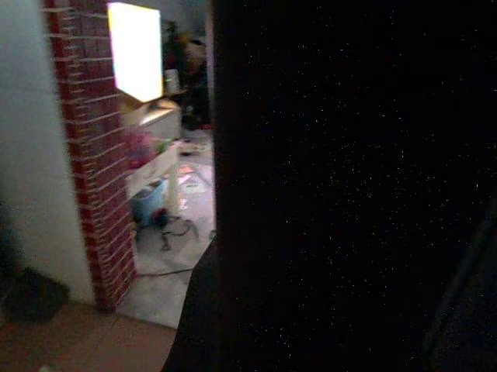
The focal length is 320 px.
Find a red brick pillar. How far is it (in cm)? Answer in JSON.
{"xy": [78, 36], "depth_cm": 69.5}
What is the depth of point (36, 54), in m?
0.699
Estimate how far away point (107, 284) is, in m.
0.972
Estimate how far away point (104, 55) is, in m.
0.787
